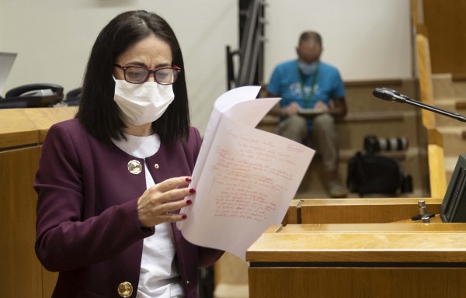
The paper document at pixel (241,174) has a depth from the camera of 212.0 cm.
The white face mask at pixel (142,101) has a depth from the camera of 230.7 cm.
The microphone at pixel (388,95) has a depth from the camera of 230.9 cm.
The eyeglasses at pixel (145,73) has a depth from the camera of 230.6 cm.
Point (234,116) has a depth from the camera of 204.7 cm.
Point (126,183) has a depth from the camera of 230.3 cm.
